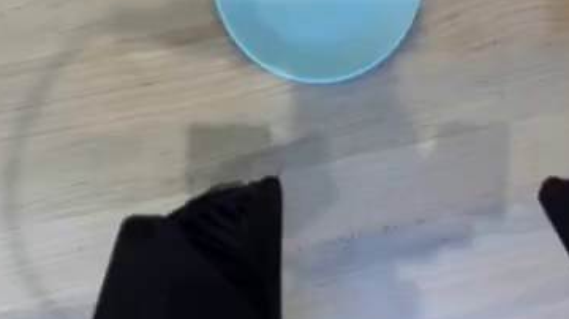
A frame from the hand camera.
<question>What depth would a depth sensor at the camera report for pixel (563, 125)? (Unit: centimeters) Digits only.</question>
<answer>34.2</answer>
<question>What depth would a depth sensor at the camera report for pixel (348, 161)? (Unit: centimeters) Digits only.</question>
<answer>33.7</answer>
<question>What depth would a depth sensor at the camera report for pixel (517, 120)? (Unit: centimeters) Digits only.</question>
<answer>34.0</answer>
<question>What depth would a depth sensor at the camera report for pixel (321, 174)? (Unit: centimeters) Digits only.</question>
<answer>33.7</answer>
